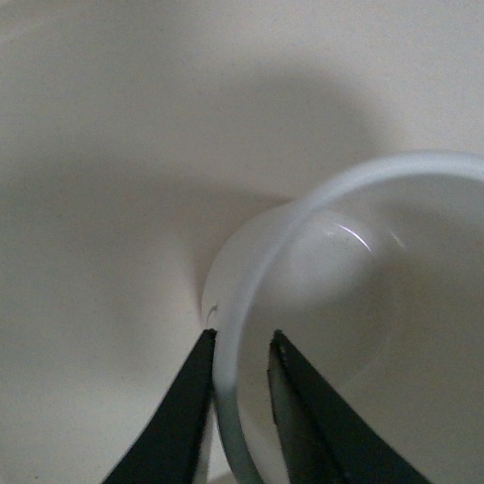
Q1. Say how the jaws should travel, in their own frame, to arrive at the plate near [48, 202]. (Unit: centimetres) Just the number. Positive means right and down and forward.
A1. -6.7, -0.6, 6.9

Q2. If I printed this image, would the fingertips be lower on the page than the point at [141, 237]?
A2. yes

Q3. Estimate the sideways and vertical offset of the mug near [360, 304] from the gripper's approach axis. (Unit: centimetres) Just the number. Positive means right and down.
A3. 5.8, 3.3

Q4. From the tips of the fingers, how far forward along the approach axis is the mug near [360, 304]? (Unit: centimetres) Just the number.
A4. 5.4

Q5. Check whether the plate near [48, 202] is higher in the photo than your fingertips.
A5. yes

